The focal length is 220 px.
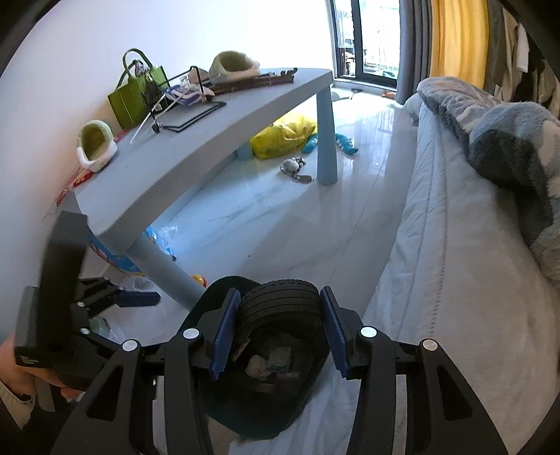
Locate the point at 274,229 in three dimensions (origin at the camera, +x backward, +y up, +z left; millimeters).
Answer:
(-751, 24, 18)

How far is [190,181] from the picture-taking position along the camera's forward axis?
0.291 m

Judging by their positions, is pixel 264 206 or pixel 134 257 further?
pixel 264 206

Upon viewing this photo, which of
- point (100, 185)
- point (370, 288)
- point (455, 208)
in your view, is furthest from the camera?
point (370, 288)

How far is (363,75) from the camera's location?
60.60 inches

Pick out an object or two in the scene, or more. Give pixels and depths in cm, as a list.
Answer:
- yellow bag (284,135): 93.7 cm
- light blue table (217,140): 29.9 cm
- black toy tyre (280,301): 9.7 cm
- green bag (137,95): 42.1 cm

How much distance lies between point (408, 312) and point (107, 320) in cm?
95.3

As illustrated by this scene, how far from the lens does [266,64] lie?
0.938m

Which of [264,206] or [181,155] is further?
[264,206]

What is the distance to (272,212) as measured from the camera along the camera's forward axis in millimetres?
800

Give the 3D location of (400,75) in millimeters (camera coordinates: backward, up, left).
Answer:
(-1097, 1234, -924)

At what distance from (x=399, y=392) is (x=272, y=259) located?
58.6 cm

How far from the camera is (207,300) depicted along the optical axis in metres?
0.336

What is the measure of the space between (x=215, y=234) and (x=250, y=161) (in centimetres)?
45.5

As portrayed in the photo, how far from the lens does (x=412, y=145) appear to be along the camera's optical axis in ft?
3.108

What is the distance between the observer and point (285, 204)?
2.672 ft

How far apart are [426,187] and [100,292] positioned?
48.5cm

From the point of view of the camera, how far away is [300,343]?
490 millimetres
